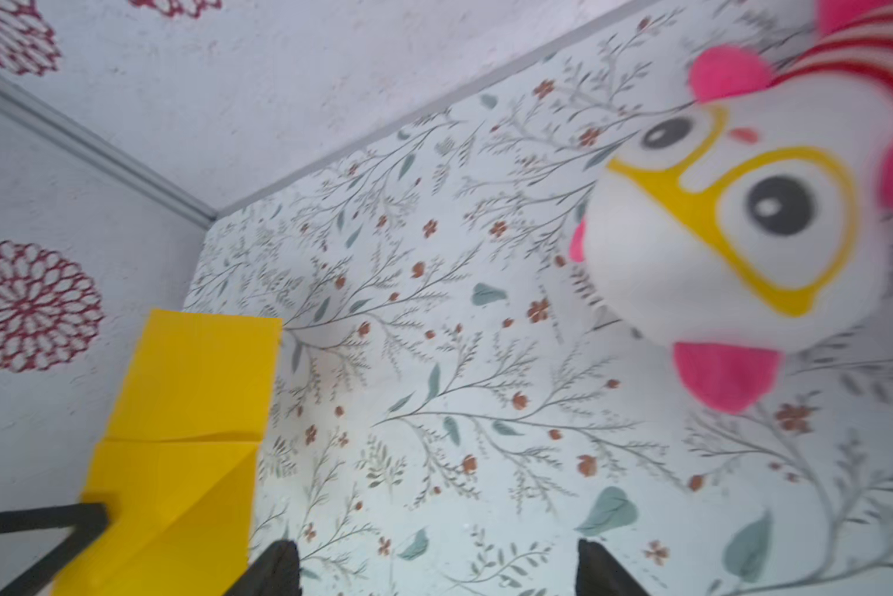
If the plush toy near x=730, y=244 were pushed to the right in the image, would it end up nearer the photo's centre?
no
Pushing it toward the image centre, which direction does the plush toy go: right or left?
left
Suppose a fan blew on the yellow paper near x=170, y=478 from the side that faces away from the centre of the picture. Which way would it get pushed, right or left?
right
